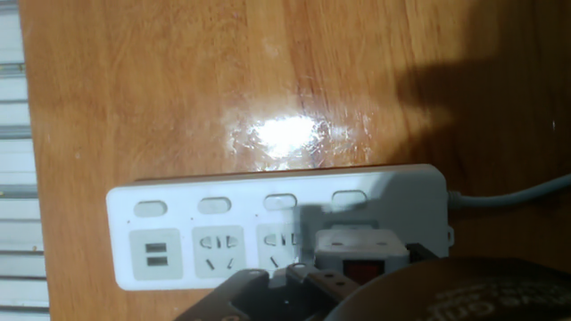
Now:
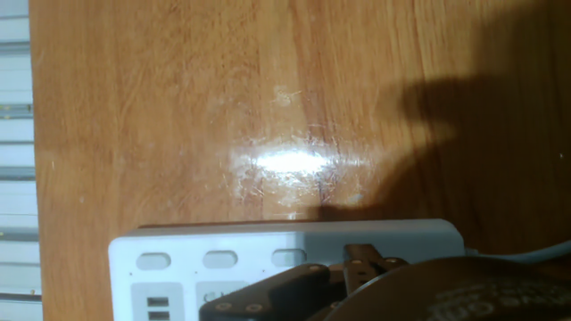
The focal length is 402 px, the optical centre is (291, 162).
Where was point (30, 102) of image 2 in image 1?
[22, 60]
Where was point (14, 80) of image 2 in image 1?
[5, 39]
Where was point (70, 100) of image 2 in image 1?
[61, 57]
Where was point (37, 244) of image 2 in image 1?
[36, 201]
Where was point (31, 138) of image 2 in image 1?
[25, 97]
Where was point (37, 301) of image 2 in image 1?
[40, 256]
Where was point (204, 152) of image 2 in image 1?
[196, 105]
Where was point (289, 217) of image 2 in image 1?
[280, 166]
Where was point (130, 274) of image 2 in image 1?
[128, 222]
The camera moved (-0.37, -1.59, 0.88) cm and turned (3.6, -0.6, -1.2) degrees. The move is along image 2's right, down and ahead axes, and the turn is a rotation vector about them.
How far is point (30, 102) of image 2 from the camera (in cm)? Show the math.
Match in image 1: (22, 60)
Lens distortion: small
Without the rotation = (22, 60) rotated by (-3.6, 0.6, 1.2) degrees = (34, 82)
Shift in y = 82 − 102 = -20 px
Pixels from centre = 82 − 162 = -80 px
Depth = (focal length × move down − pixels from centre × move ahead) ÷ shift = (402 × (-1.59) − (-80) × 0.88) ÷ (-20) = (-639.18 − (-70.4)) ÷ (-20) = -568.78 ÷ (-20) = 28.4 cm
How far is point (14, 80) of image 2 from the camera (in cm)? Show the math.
Match in image 1: (5, 39)
Lens distortion: small
Without the rotation = (5, 39) rotated by (-3.6, 0.6, 1.2) degrees = (18, 61)
Shift in y = 61 − 80 = -19 px
Pixels from centre = 61 − 162 = -101 px
Depth = (focal length × move down − pixels from centre × move ahead) ÷ shift = (402 × (-1.59) − (-101) × 0.88) ÷ (-19) = (-639.18 − (-88.88)) ÷ (-19) = -550.3 ÷ (-19) = 29.0 cm
